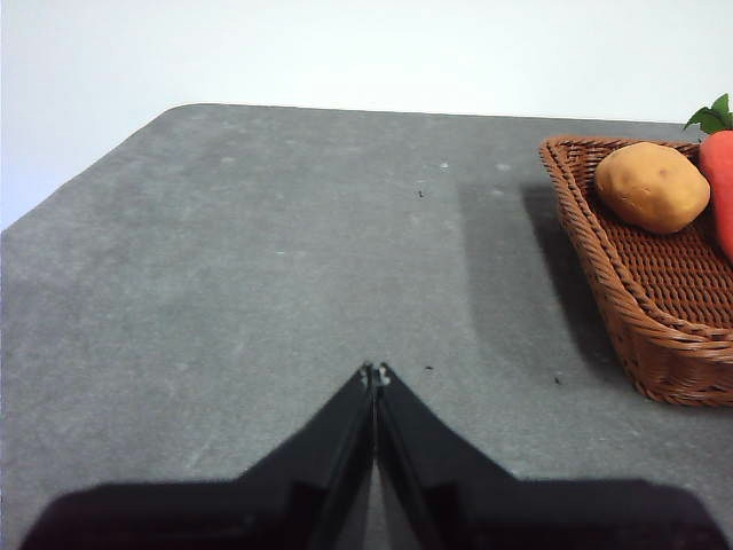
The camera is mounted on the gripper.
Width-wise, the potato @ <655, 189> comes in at 0.08 m.
